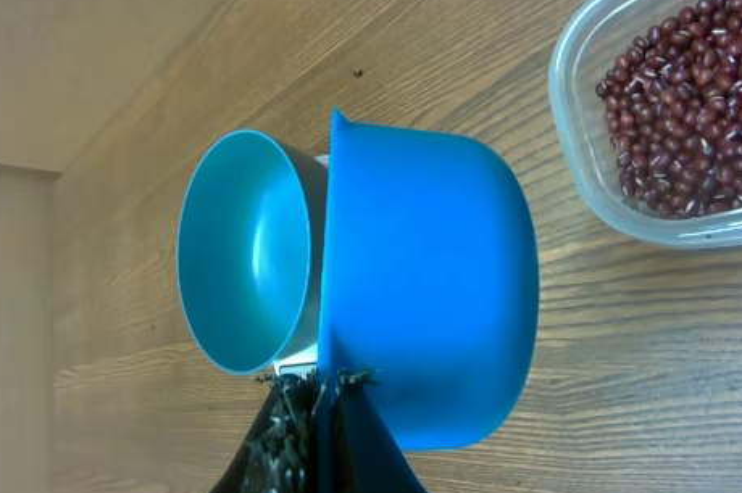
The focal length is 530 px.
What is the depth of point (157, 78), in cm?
72.0
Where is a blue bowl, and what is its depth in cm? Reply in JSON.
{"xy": [249, 240], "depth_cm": 43.9}
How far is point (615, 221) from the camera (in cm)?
21.6
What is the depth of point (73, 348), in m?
0.883
